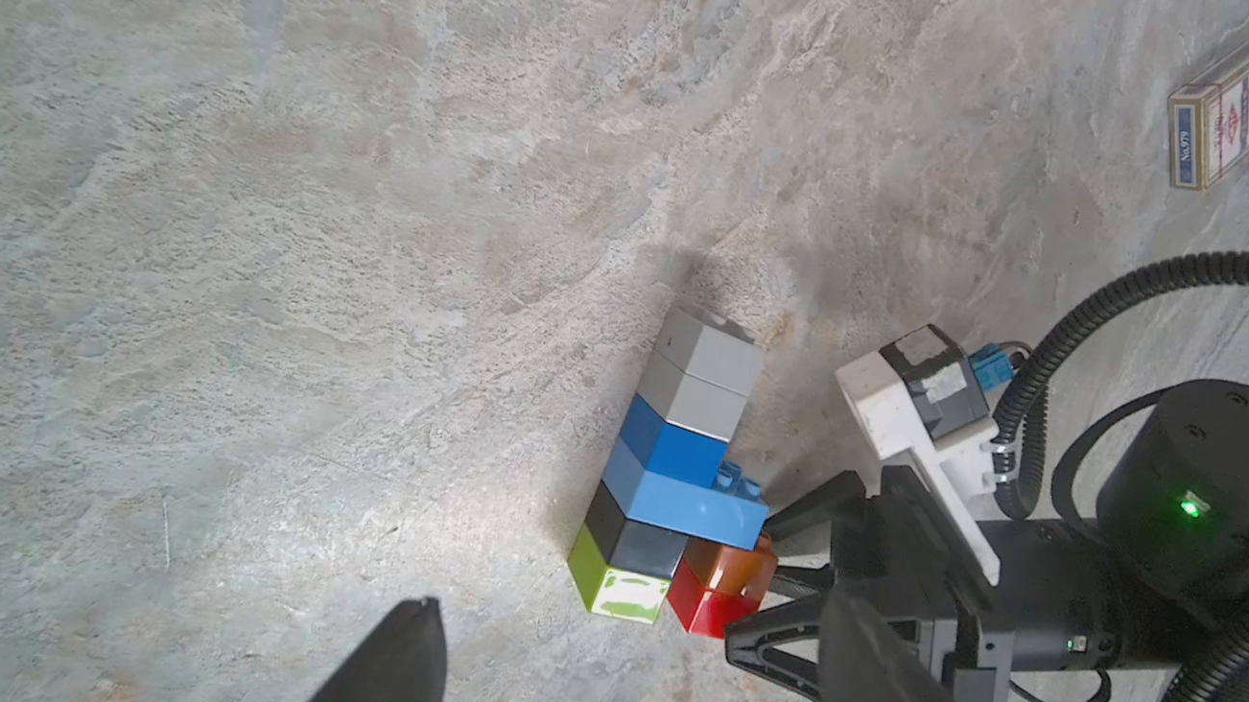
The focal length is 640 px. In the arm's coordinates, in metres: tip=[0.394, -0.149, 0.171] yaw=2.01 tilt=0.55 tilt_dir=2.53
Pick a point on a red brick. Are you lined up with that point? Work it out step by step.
Red brick: at (702, 611)
Where the gripper would land: (433, 329)
Gap right in the image ≈ 0.094 m
Gap up in the image ≈ -0.117 m
Image right, in the arm's axes = (cos(yaw), sin(yaw)) = (cos(2.01), sin(2.01)) = (-0.425, 0.905)
Image up, in the arm's axes = (-sin(yaw), cos(yaw)) = (-0.905, -0.425)
Move = gap right × image right + gap up × image up = 0.094 × (-0.425, 0.905) + (-0.117) × (-0.905, -0.425) = (0.066, 0.135) m
Target = tip + move = (0.394, -0.149) + (0.066, 0.135) = (0.460, -0.014) m
Distance to move = √(0.066² + 0.135²) = 0.150 m
Lined up (within 0.02 m)? 0.150 ≥ 0.02, so no
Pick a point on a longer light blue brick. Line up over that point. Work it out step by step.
Longer light blue brick: at (688, 503)
Where the gripper would land: (433, 329)
Gap right in the image ≈ 0.088 m
Gap up in the image ≈ -0.071 m
Image right, in the arm's axes = (cos(yaw), sin(yaw)) = (cos(2.01), sin(2.01)) = (-0.425, 0.905)
Image up, in the arm's axes = (-sin(yaw), cos(yaw)) = (-0.905, -0.425)
Move = gap right × image right + gap up × image up = 0.088 × (-0.425, 0.905) + (-0.071) × (-0.905, -0.425) = (0.027, 0.110) m
Target = tip + move = (0.394, -0.149) + (0.027, 0.110) = (0.421, -0.039) m
Distance to move = √(0.027² + 0.110²) = 0.113 m
Lined up before the move (within 0.02 m)? 0.113 ≥ 0.02, so no
